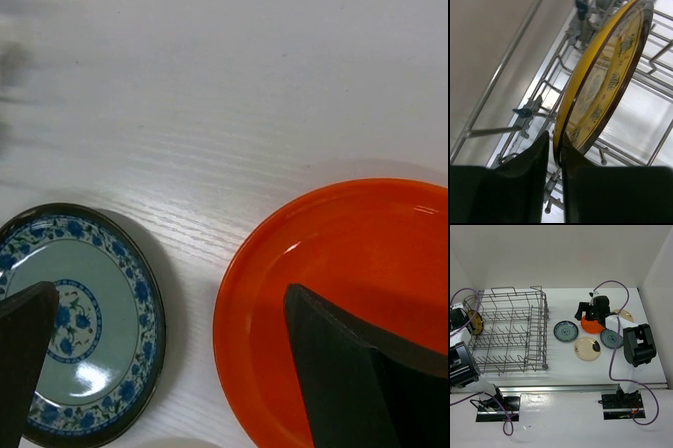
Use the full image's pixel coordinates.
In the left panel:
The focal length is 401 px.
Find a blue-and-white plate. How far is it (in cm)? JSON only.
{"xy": [68, 321], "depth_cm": 25.6}
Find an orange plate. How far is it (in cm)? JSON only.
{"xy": [369, 305], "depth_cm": 19.2}
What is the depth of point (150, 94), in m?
0.243
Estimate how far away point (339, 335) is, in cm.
9.6
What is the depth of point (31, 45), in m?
0.279
